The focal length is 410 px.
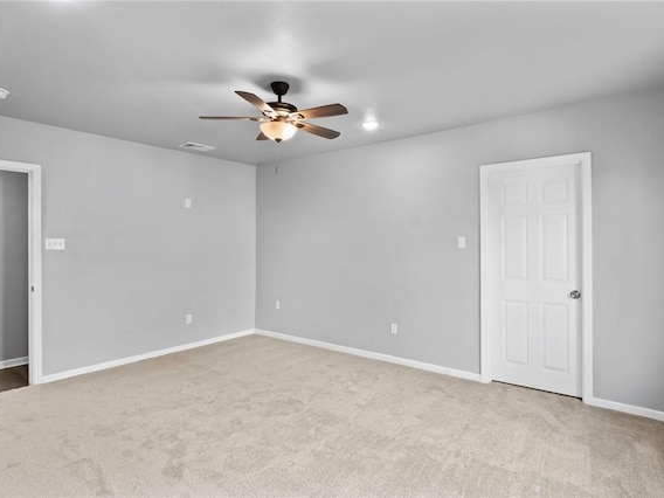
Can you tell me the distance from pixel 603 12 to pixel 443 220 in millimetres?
2370

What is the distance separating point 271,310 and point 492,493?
4.17m

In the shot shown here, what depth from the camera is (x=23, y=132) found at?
158 inches

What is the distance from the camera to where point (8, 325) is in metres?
4.93

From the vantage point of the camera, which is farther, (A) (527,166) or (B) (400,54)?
(A) (527,166)

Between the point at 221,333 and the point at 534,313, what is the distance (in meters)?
3.99

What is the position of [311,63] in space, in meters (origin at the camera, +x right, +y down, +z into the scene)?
(-0.13, -1.20, 2.68)

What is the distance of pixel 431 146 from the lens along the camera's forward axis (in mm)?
4304

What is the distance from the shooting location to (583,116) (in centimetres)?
337

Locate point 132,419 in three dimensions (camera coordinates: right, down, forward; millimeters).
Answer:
(-1513, 1296, 3203)

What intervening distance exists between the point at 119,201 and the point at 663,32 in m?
4.95

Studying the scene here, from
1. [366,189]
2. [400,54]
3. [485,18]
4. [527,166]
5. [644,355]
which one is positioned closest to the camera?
[485,18]

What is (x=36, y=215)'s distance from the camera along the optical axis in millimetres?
4116

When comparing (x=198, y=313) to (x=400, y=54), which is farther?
(x=198, y=313)

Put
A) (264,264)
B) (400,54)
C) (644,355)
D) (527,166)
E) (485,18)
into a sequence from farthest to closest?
1. (264,264)
2. (527,166)
3. (644,355)
4. (400,54)
5. (485,18)

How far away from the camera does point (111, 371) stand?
447cm

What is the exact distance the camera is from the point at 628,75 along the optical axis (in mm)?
2820

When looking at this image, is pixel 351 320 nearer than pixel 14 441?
No

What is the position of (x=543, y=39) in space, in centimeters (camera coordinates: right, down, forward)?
(123, -122, 235)

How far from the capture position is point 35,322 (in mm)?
4110

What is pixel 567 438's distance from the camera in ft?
9.07

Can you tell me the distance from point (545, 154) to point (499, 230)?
786 millimetres

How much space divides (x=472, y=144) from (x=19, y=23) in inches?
139
